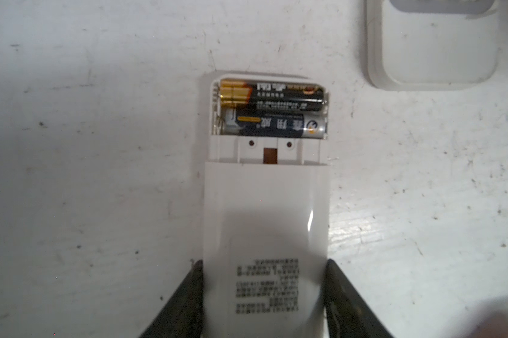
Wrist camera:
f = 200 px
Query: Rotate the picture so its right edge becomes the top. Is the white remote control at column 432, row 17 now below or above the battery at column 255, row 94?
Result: above
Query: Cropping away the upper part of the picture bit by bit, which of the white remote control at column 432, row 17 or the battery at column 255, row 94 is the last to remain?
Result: the battery
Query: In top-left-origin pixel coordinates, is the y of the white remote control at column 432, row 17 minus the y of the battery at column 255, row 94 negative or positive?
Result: negative
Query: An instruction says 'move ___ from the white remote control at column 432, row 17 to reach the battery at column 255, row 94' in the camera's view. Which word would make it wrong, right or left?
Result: right
